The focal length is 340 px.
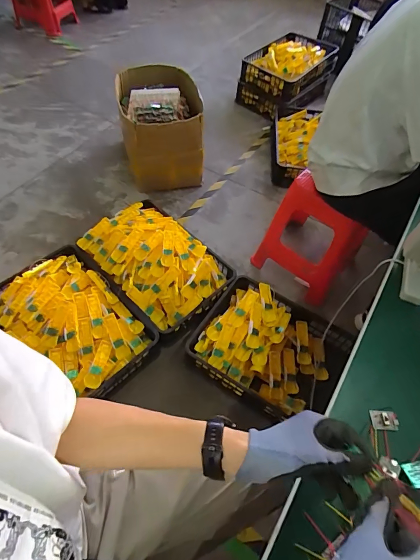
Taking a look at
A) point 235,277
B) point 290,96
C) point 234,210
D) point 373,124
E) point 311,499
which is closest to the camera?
point 311,499

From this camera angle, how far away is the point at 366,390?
1.744 ft

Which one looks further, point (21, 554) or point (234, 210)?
point (234, 210)

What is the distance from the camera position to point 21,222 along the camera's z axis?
1660 mm

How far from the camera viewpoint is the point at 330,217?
4.109ft

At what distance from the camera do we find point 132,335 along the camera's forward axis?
48.05 inches

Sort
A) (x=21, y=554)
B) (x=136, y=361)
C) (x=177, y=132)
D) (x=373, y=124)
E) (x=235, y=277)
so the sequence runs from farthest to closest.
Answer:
(x=177, y=132)
(x=235, y=277)
(x=136, y=361)
(x=373, y=124)
(x=21, y=554)

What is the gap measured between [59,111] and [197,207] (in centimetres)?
124.0

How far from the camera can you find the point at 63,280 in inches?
50.59

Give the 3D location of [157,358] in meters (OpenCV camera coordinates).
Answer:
(-0.203, 0.302, 1.299)

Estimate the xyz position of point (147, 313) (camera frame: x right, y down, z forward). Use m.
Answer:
(-0.231, 0.124, 1.244)

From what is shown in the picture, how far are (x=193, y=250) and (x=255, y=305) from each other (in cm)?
34.6

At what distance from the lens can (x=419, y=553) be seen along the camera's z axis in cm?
29.8

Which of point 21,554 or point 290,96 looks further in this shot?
point 290,96

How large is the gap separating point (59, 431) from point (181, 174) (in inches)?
62.49

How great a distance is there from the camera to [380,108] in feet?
2.72

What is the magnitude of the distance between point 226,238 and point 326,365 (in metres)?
0.73

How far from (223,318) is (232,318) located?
37mm

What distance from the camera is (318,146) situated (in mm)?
1004

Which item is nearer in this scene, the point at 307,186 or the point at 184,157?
the point at 307,186

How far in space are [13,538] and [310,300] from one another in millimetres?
1315

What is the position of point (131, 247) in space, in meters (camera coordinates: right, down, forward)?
(-0.306, -0.128, 1.313)

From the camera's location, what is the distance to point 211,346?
123.7 cm
